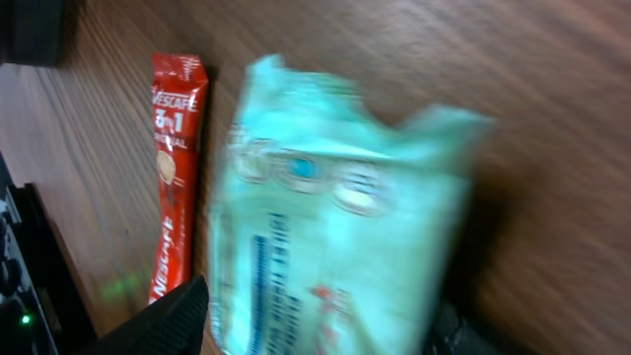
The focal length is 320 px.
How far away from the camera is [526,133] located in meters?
0.078

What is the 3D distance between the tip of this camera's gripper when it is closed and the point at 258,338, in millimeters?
24

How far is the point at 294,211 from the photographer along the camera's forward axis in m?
0.082

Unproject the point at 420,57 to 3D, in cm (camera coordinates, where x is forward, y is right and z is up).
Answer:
(9.1, 3.1, 3.4)

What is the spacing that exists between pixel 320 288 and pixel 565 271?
0.060 m

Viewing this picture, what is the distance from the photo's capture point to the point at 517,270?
0.270ft

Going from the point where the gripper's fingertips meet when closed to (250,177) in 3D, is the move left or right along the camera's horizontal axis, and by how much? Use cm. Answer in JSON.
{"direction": "left", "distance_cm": 1.7}

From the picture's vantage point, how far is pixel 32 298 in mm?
275

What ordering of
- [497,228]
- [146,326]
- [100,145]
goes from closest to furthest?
[146,326]
[497,228]
[100,145]

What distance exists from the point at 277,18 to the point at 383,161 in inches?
3.21

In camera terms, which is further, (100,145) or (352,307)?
(100,145)

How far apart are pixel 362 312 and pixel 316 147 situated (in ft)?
0.135

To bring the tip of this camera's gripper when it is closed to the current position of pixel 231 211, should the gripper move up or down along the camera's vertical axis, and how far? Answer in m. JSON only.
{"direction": "up", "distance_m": 0.024}

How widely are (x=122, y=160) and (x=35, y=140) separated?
0.580 feet

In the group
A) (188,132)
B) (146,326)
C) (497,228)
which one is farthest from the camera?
(188,132)

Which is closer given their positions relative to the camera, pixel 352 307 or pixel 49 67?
pixel 352 307

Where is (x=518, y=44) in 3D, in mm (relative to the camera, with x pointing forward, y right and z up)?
(77, 50, 32)

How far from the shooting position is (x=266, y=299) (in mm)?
96

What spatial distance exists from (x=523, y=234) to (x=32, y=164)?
41.4cm

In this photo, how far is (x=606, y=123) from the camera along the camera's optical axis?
0.228 ft

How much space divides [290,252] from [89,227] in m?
0.238

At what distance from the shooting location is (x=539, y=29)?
2.92 inches

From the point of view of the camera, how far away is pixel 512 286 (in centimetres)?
8.3

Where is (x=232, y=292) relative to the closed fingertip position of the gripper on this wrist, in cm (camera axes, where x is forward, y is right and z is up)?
(0.9, -2.6, -0.3)

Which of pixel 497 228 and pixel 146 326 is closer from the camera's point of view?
pixel 146 326

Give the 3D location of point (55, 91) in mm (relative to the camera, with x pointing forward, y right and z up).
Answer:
(257, -208, 69)

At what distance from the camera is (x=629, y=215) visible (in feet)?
0.226
